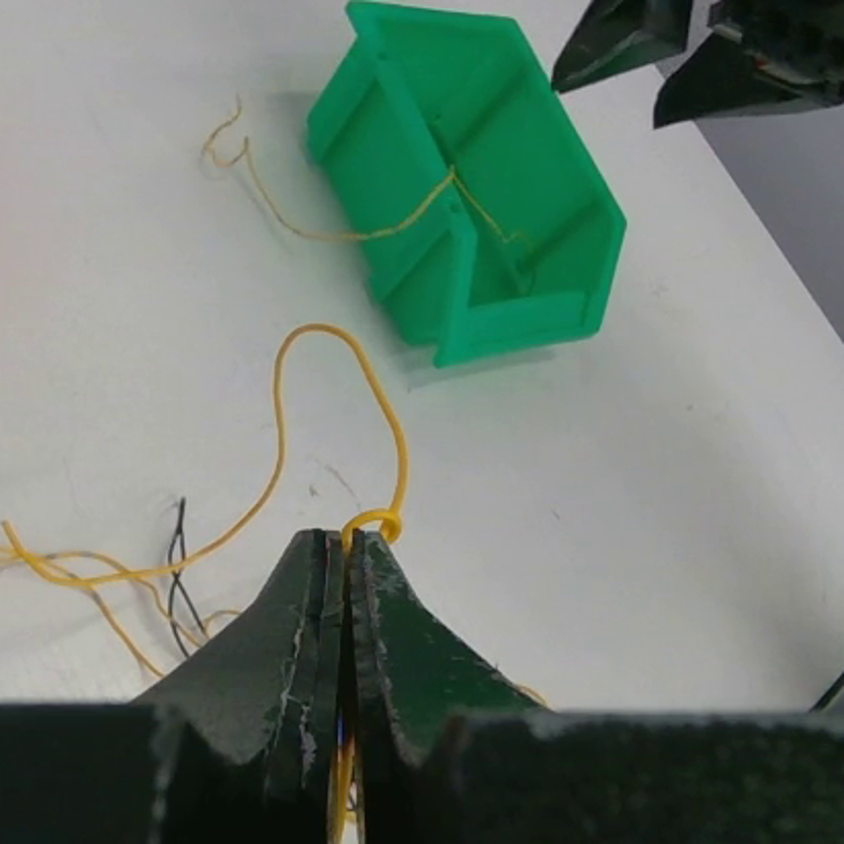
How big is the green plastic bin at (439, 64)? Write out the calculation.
Actual size ≈ 19.0 cm
Edge pixels: (389, 4), (536, 344)
Size in pixels = √((536 − 389)² + (344 − 4)²) = 370 px
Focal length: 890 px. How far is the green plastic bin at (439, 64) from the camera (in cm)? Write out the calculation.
Distance = focal length × actual size ÷ size in pixels = 890 × 19.0 ÷ 370 = 45.7 cm
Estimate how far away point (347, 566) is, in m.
0.122
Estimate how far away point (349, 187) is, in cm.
47.9
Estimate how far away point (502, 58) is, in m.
0.518
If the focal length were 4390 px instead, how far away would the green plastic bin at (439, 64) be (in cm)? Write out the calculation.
Distance = focal length × actual size ÷ size in pixels = 4390 × 19.0 ÷ 370 = 225.4 cm
